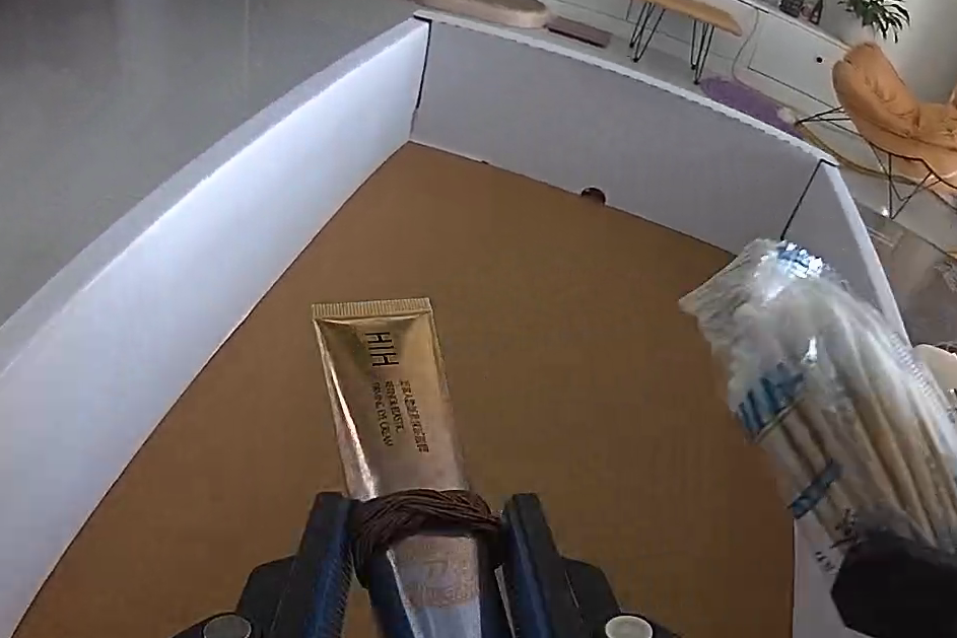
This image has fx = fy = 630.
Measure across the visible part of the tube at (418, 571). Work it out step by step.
Physical size ≈ 2.3 cm
Edge pixels: (364, 583), (494, 555)
Size in the image = √((494 − 364)² + (583 − 555)²) = 133 px
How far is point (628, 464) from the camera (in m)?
0.279
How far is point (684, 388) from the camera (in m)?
0.316
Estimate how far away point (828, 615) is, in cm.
20.0
